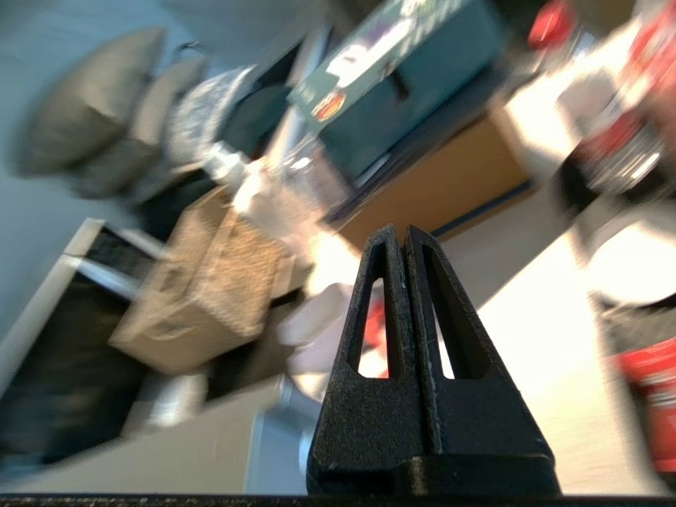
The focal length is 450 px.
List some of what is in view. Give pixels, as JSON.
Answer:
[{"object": "woven basket", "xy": [206, 282]}]

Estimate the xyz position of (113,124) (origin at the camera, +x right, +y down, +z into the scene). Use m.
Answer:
(-0.599, -0.344, 1.247)

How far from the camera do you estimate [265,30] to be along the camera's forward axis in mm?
2165

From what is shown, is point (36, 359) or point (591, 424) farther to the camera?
point (36, 359)

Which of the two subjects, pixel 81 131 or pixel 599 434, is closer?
pixel 599 434

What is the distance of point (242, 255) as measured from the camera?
0.901m

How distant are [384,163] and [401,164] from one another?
0.033 meters

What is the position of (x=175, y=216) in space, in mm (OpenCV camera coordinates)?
(-461, -105, 1325)

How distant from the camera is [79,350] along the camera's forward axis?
0.973 metres

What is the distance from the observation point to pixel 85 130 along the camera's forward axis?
1241 mm

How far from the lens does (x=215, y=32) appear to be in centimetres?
217.4

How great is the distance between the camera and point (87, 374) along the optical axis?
97.4cm

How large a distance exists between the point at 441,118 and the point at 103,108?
104.5 centimetres

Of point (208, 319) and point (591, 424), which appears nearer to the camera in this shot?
point (591, 424)

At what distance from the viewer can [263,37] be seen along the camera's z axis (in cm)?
218.3

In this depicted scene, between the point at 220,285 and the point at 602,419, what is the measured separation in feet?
2.097

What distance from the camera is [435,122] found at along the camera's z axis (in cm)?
58.7

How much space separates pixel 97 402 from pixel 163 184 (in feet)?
2.134
